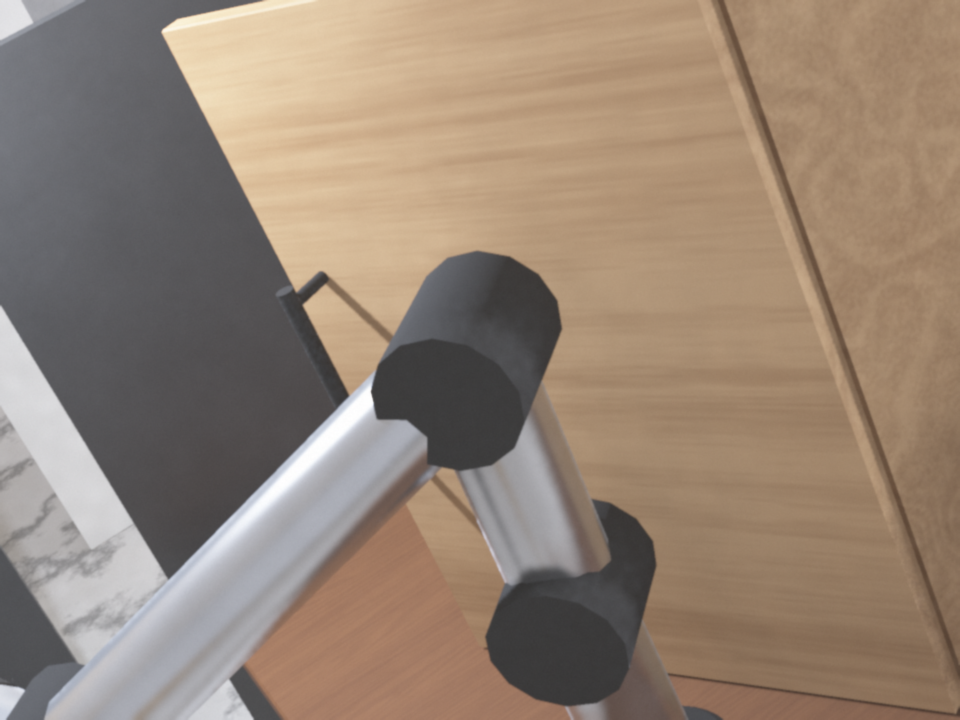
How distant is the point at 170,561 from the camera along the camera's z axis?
4.446 ft

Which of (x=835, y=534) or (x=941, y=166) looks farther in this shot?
(x=835, y=534)

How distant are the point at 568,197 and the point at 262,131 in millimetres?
195

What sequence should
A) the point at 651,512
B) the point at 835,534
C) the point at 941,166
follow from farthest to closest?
the point at 651,512 > the point at 835,534 > the point at 941,166

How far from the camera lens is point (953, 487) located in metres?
0.867

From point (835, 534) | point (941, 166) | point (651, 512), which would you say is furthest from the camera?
point (651, 512)

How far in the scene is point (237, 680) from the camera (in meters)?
1.409

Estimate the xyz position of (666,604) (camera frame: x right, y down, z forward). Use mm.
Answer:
(108, 142, 989)

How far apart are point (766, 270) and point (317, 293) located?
0.304 m

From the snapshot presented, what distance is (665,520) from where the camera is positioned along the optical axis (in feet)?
3.097

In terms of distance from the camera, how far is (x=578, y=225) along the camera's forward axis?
0.844 m

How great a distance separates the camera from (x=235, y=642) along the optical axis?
81.3 centimetres

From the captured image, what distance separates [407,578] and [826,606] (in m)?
0.405

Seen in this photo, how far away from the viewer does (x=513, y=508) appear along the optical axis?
80.9 centimetres

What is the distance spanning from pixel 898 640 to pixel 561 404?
21.8 centimetres

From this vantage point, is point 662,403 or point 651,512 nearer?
point 662,403

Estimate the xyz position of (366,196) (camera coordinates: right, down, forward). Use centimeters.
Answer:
(-6.1, -8.8, 91.9)

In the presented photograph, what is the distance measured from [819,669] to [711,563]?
0.085 meters

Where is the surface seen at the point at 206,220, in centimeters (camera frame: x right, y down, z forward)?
(-20.8, -10.6, 129.3)

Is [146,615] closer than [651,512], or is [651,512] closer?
[146,615]

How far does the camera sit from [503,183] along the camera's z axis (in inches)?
33.67

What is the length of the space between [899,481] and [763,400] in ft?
0.262

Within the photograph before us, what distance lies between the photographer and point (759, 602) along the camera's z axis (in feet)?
3.089
